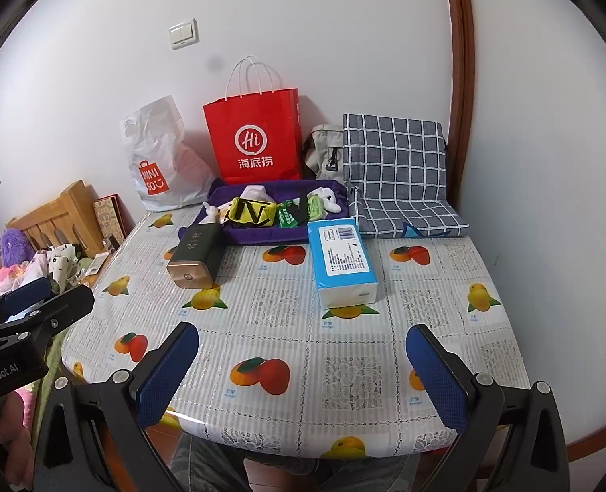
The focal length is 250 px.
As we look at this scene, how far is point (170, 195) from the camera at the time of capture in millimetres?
605

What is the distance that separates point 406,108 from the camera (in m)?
0.610

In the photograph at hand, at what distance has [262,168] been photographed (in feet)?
2.086

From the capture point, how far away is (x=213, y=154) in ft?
2.369

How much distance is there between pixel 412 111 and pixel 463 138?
178 mm

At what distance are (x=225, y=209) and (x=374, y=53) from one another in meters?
0.594

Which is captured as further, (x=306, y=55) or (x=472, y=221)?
(x=472, y=221)

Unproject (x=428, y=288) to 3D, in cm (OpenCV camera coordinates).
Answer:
(21.9, 7.2, 38.8)

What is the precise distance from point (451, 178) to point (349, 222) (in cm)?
50.3

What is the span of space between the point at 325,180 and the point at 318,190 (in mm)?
67

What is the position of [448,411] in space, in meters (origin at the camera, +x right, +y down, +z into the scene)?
(0.051, 0.058, 0.061)

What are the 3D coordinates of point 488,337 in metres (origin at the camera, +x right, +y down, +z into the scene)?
(0.296, 0.143, 0.292)

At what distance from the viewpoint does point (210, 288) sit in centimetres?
42.6

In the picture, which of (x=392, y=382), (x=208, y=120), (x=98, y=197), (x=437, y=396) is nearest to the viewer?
(x=437, y=396)

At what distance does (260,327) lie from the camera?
0.356 metres

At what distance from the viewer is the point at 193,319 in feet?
1.215

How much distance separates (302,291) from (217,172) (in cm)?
47.6

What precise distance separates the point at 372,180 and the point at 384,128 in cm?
13.6

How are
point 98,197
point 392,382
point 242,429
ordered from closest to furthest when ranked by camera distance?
1. point 242,429
2. point 392,382
3. point 98,197

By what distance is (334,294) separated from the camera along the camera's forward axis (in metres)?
0.351

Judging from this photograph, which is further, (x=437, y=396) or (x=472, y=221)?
(x=472, y=221)

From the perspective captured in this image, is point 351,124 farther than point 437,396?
Yes

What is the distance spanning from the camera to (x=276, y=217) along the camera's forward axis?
1.857 ft
